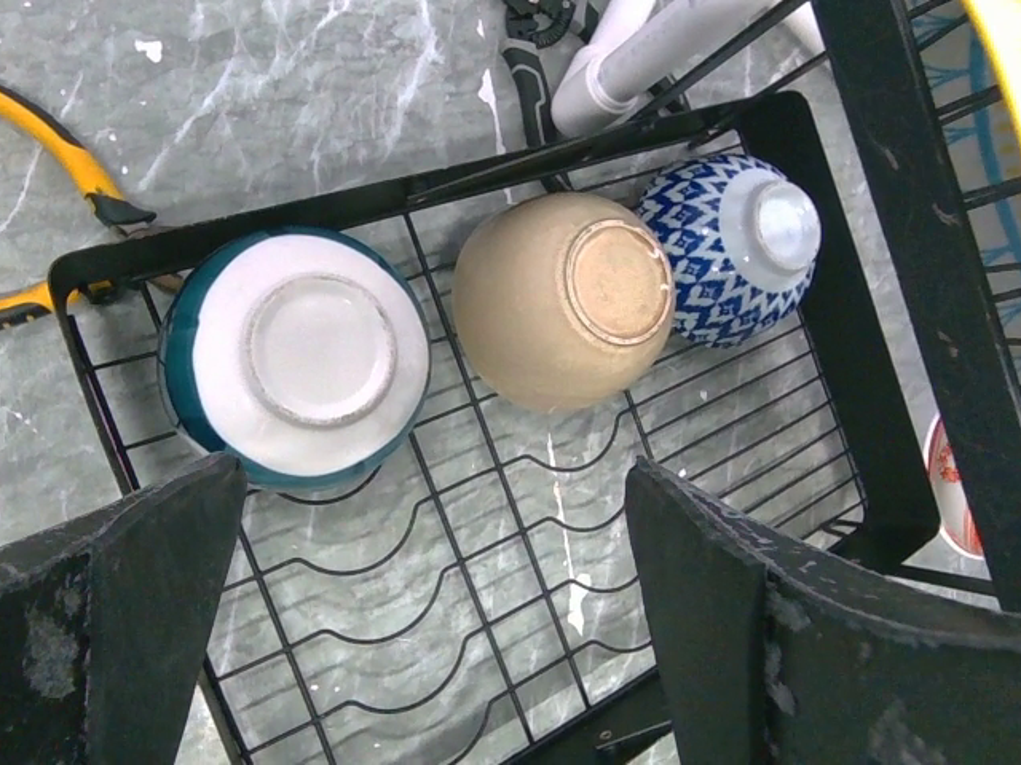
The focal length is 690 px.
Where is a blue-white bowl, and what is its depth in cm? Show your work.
Location: (731, 219)
Endpoints: (709, 158), (765, 329)
Size in the image = √((765 − 709)² + (329 − 158)²) = 180 px
True size ≈ 10.0 cm
Depth = focal length × true size / size in the image = 690 × 10.0 / 180 = 38.3 cm
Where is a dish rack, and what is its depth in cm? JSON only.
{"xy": [429, 633], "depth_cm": 35.3}
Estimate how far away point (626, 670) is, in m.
0.40
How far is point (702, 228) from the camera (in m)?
0.37
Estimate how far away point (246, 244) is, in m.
0.26
